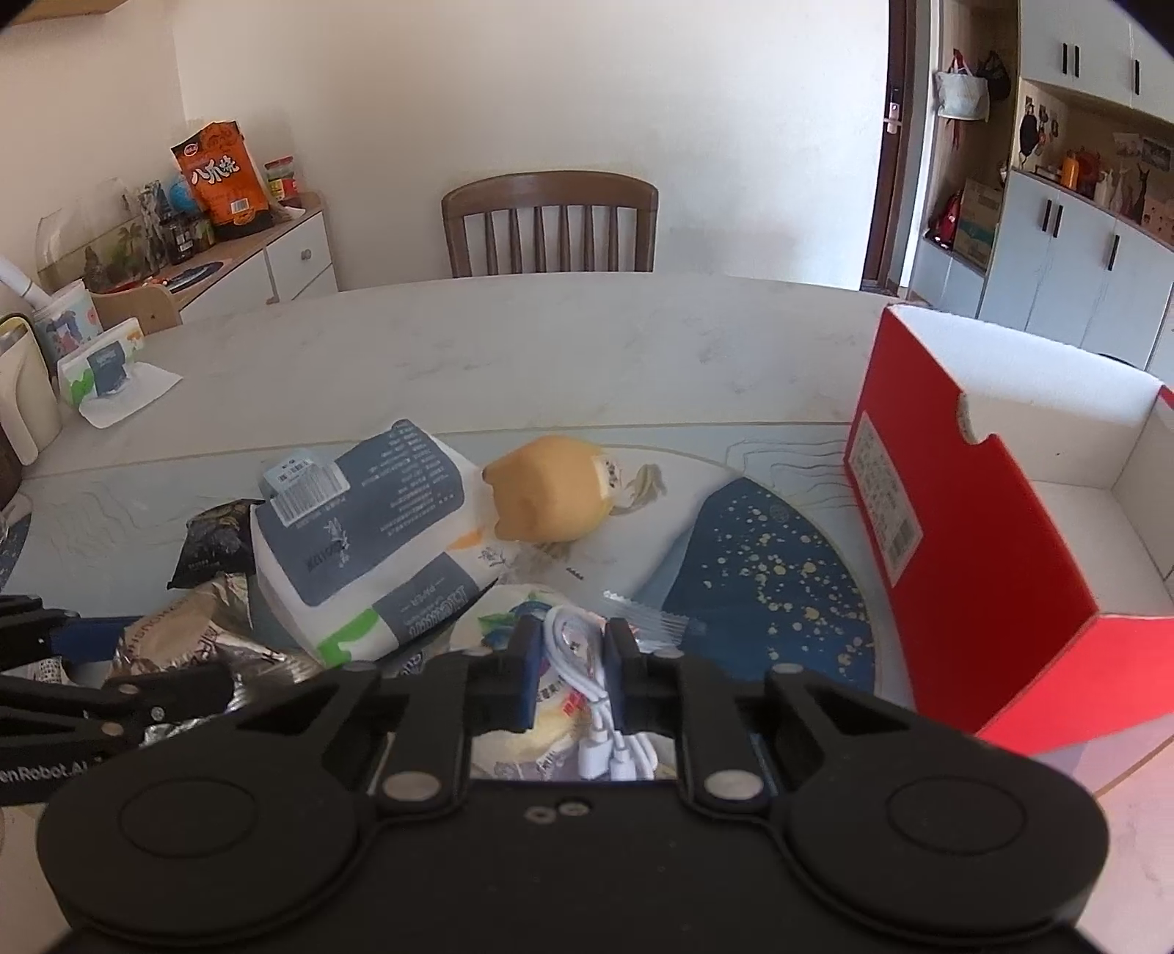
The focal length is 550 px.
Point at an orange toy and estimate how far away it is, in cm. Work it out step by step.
Pixel: (551, 496)
Edge pixels: (493, 503), (609, 477)
Apparent span = √((609 − 493)² + (503 − 477)²) = 119 px
Real span ≈ 5.2 cm
Depth = focal length × real span / apparent span = 550 × 5.2 / 119 = 24.0 cm
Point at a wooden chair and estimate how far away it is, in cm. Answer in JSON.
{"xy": [550, 191], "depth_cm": 101.4}
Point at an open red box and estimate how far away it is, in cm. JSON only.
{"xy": [947, 514], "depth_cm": 19.0}
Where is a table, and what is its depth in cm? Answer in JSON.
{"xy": [514, 353], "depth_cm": 42.9}
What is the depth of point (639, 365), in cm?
41.2
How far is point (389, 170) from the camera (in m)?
0.990
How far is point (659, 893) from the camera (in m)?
0.041
